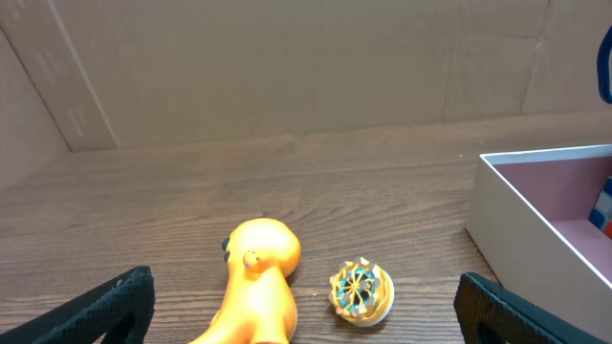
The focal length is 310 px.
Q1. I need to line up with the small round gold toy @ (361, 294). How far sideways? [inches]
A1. right 1.7 in

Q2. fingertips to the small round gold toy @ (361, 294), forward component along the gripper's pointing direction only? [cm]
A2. approximately 10.8 cm

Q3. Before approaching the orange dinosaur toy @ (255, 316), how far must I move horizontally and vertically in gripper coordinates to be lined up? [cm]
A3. left 3.3 cm and down 10.2 cm

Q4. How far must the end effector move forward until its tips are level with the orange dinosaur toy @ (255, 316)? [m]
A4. approximately 0.070 m

